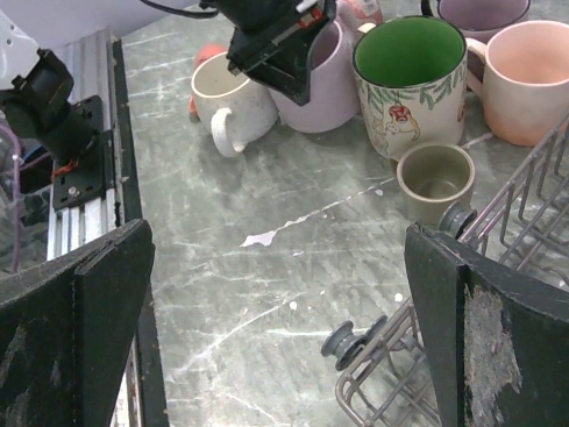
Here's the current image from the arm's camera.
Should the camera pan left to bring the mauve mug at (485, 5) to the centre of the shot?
no
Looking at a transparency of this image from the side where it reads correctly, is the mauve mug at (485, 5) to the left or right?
right
